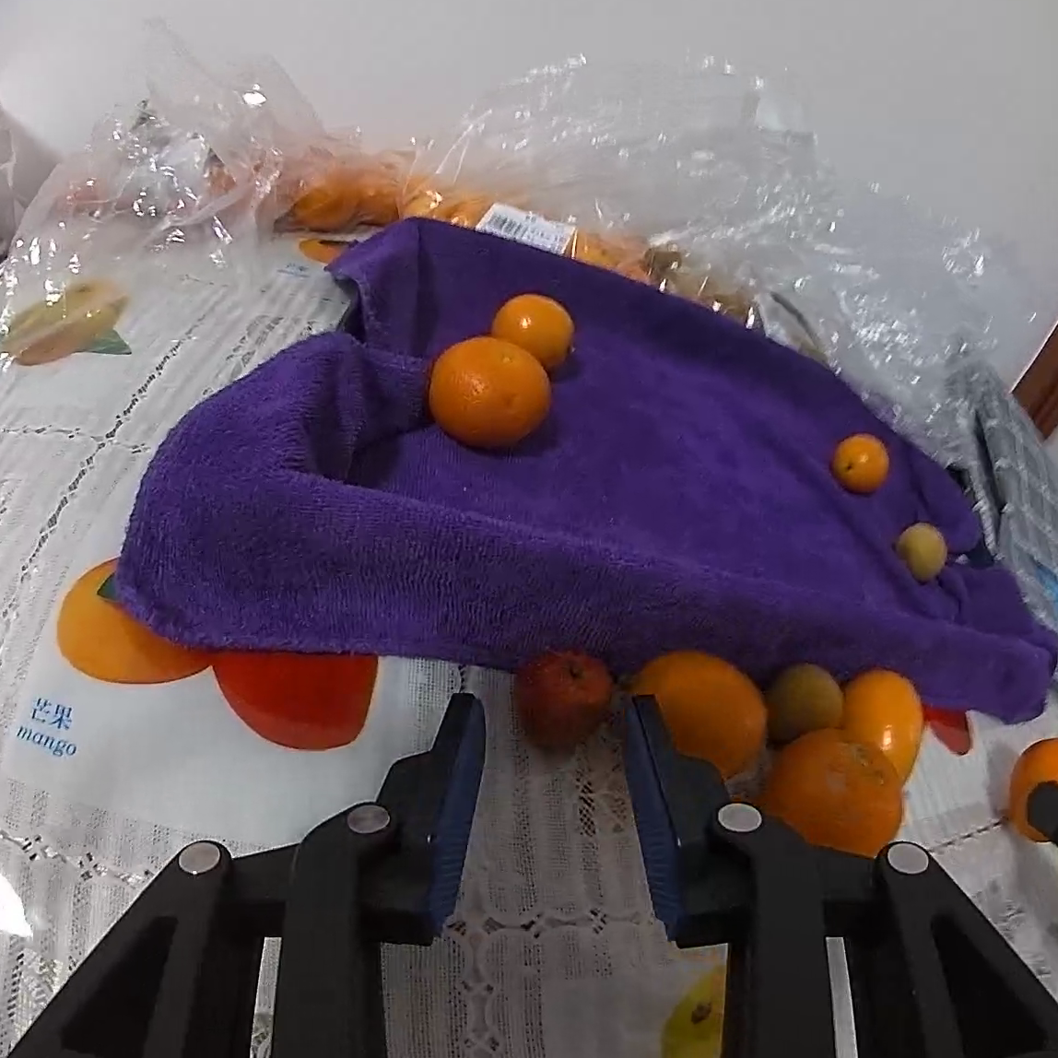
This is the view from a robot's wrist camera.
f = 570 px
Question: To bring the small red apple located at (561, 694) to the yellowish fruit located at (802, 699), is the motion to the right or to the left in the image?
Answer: right

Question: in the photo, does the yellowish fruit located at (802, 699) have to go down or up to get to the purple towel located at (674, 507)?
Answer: up

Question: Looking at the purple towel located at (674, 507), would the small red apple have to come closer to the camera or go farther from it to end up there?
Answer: farther

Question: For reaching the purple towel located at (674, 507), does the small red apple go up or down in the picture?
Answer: up

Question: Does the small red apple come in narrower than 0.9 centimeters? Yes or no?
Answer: No.

